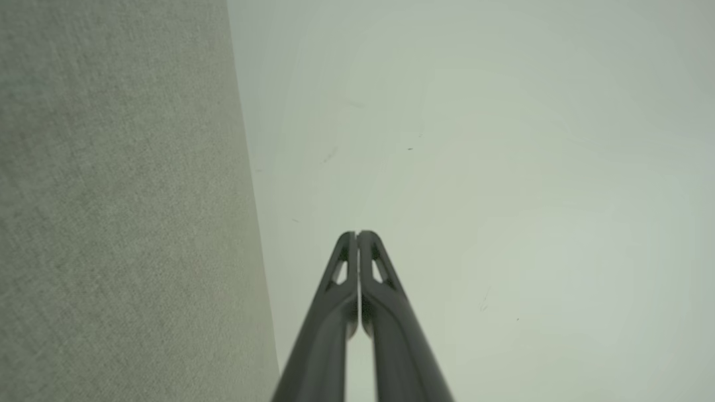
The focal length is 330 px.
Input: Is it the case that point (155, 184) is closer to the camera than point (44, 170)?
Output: No.
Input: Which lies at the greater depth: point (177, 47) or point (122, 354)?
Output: point (177, 47)
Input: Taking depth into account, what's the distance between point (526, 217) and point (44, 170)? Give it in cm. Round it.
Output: 66
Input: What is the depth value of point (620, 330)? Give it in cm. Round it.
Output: 69
